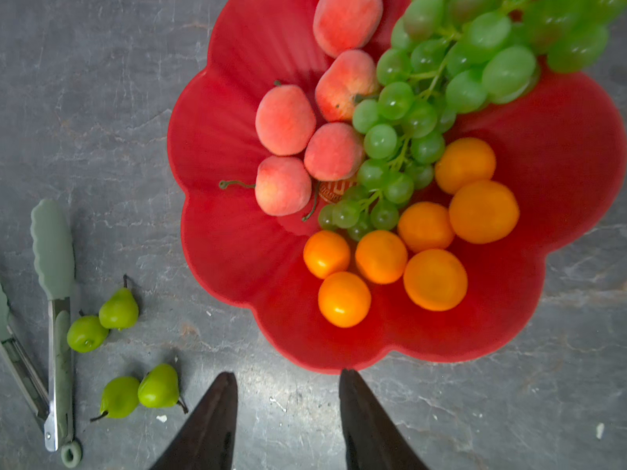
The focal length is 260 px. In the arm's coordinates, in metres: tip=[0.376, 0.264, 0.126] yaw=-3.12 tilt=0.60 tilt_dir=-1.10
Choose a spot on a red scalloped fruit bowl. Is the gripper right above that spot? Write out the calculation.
Red scalloped fruit bowl: pixel (557, 138)
Spot straight below the gripper: (322, 328)
Offset right in the picture ≈ 0.125 m
Offset up in the picture ≈ 0.102 m
Picture right, in the arm's axes = (cos(yaw), sin(yaw)) = (cos(-3.12), sin(-3.12)) = (-1.000, -0.022)
Picture up, in the arm's axes = (-sin(yaw), cos(yaw)) = (0.022, -1.000)
Move = offset right × picture right + offset up × picture up = 0.125 × (-1.000, -0.022) + 0.102 × (0.022, -1.000) = (-0.123, -0.105) m
Goal = tip + move = (0.376, 0.264) + (-0.123, -0.105) = (0.253, 0.159) m
Distance to move = √((-0.123)² + (-0.105)²) = 0.162 m
Lined up (within 0.02 m)? 0.162 ≥ 0.02, so no
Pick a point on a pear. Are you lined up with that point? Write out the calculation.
Pear: pixel (118, 312)
Spot straight below the gripper: (322, 328)
Offset right in the picture ≈ -0.186 m
Offset up in the picture ≈ -0.006 m, after correcting for the viewing angle (in raw pixels, the point is above the landing spot)
Picture right, in the arm's axes = (cos(yaw), sin(yaw)) = (cos(-3.12), sin(-3.12)) = (-1.000, -0.022)
Picture up, in the arm's axes = (-sin(yaw), cos(yaw)) = (0.022, -1.000)
Move = offset right × picture right + offset up × picture up = -0.186 × (-1.000, -0.022) + (-0.006) × (0.022, -1.000) = (0.186, 0.010) m
Goal = tip + move = (0.376, 0.264) + (0.186, 0.010) = (0.562, 0.274) m
Distance to move = √(0.186² + 0.010²) = 0.186 m
Lined up (within 0.02 m)? 0.186 ≥ 0.02, so no
